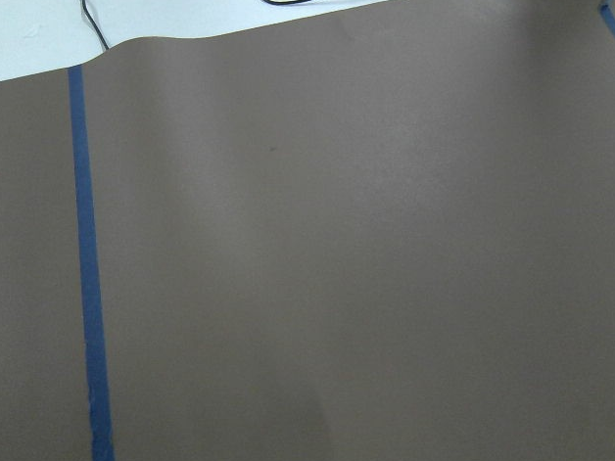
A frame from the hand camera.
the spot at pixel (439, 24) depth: 35 centimeters
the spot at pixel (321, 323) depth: 24 centimeters
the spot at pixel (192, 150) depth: 30 centimeters
